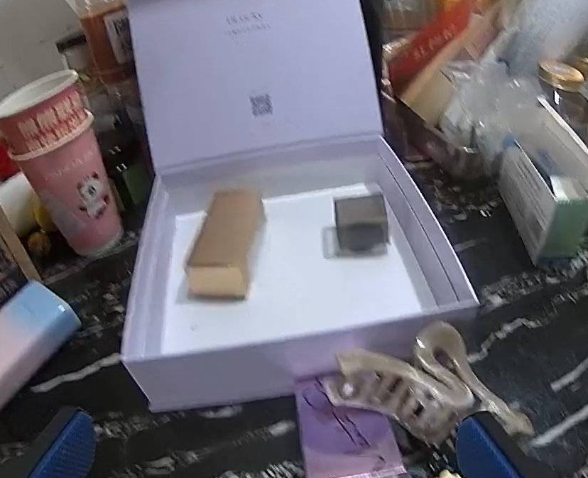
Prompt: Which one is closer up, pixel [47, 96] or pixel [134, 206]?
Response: The closer one is pixel [47, 96].

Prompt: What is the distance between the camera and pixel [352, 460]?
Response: I'd say 0.202 m.

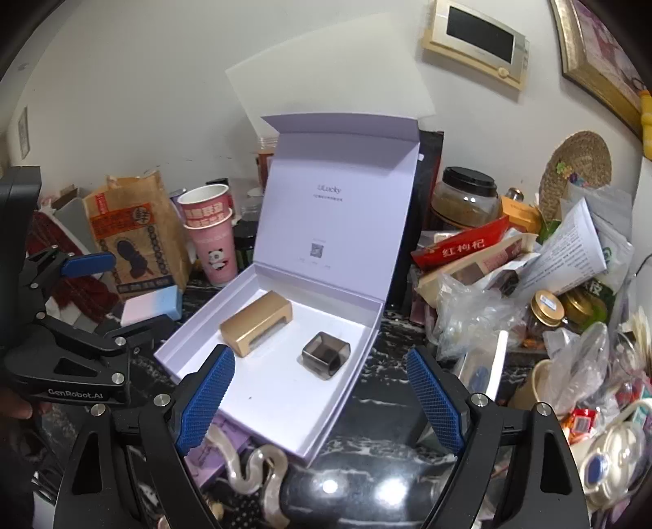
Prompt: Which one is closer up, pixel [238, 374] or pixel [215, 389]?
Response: The closer one is pixel [215, 389].

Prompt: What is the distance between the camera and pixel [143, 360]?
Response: I'd say 0.310 m.

